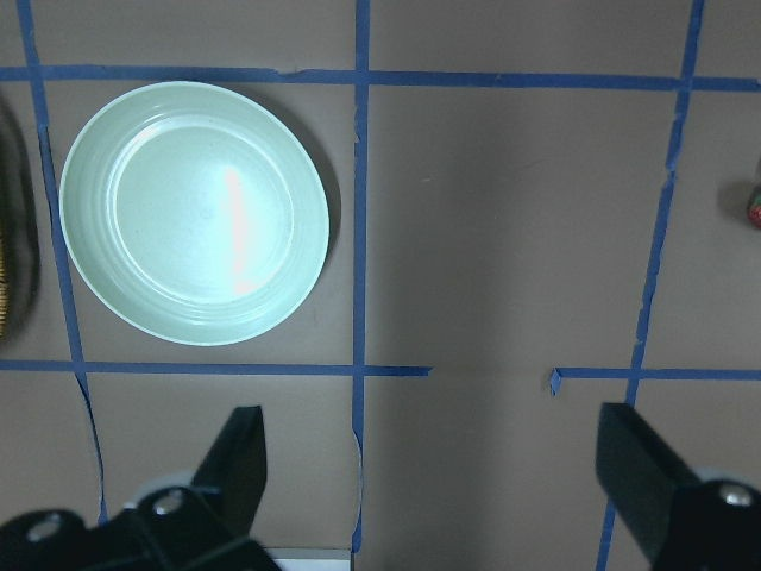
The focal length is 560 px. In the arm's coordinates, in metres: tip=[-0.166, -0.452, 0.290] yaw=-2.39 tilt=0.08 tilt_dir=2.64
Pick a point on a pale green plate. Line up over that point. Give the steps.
Pale green plate: at (194, 208)
Going straight down, the gripper lands at: (402, 229)
Offset right in the picture: about -0.161 m
Offset up in the picture: about 0.021 m
Picture right, in the arm's axes = (cos(yaw), sin(yaw)) = (cos(-2.39), sin(-2.39)) = (-0.731, -0.683)
Picture up, in the arm's axes = (-sin(yaw), cos(yaw)) = (0.683, -0.731)
Move = offset right * picture right + offset up * picture up = -0.161 * (-0.731, -0.683) + 0.021 * (0.683, -0.731) = (0.132, 0.095) m
New position = tip + move = (-0.166, -0.452) + (0.132, 0.095) = (-0.034, -0.357) m
Length of the move = sqrt(0.132^2 + 0.095^2) = 0.163 m
Lined up before the move (within 0.02 m)? 0.163 >= 0.02, so no
